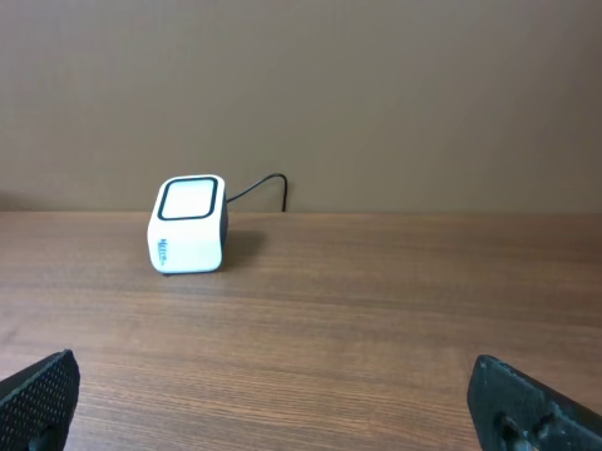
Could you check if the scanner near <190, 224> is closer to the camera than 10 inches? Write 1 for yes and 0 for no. 0
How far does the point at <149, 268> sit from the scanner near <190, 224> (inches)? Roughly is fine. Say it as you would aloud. three inches
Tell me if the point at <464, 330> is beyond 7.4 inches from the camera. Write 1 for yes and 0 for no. 1
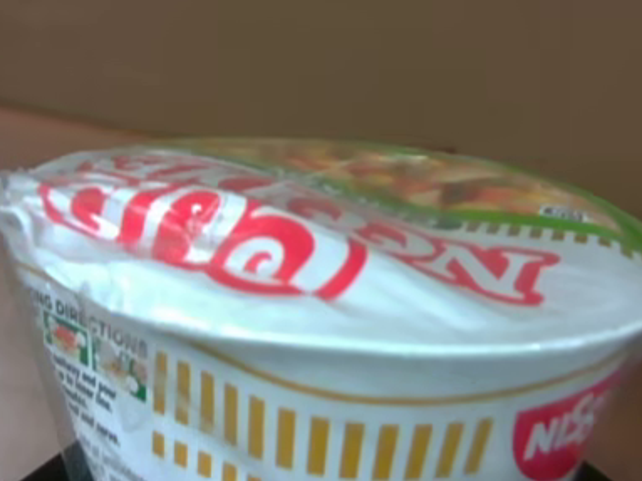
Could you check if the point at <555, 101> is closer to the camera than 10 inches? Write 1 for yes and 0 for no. 0
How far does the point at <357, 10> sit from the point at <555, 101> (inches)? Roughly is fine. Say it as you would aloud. six inches
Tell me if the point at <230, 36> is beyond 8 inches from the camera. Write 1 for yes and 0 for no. 1
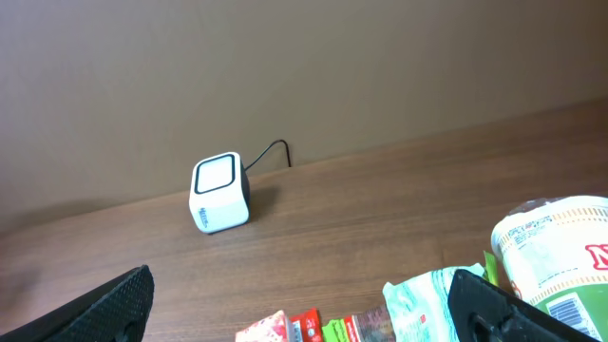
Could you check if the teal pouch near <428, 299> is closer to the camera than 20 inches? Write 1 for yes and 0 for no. 1
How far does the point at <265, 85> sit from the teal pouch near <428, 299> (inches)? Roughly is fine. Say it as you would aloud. eighteen inches
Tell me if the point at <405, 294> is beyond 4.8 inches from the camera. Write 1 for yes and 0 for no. 1
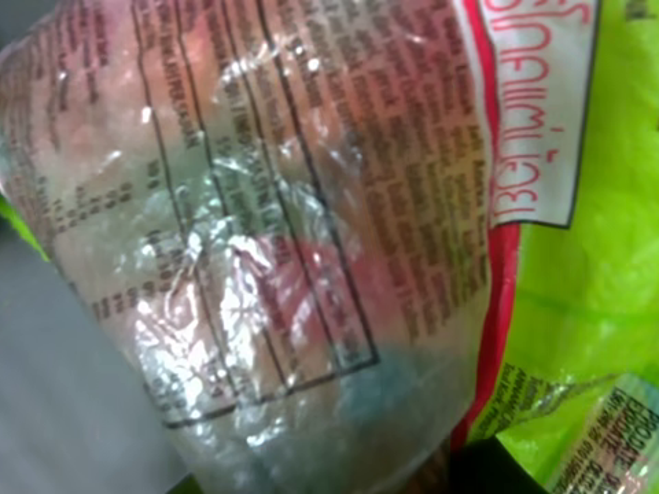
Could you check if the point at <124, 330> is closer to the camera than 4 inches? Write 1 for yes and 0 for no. 1
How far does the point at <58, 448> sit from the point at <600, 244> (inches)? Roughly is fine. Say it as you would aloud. six inches
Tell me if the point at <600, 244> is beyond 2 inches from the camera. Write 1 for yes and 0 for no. 1
